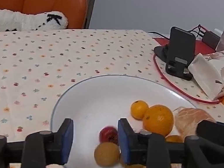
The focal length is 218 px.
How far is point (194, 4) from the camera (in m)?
0.974
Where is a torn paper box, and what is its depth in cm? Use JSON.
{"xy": [218, 71], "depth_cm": 36.4}
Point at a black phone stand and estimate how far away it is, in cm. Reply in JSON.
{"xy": [179, 52], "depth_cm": 44.8}
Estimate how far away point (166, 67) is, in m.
0.435
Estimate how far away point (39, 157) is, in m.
0.081
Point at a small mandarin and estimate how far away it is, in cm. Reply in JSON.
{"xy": [139, 109], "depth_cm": 28.7}
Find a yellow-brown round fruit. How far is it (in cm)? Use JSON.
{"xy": [107, 153], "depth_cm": 21.4}
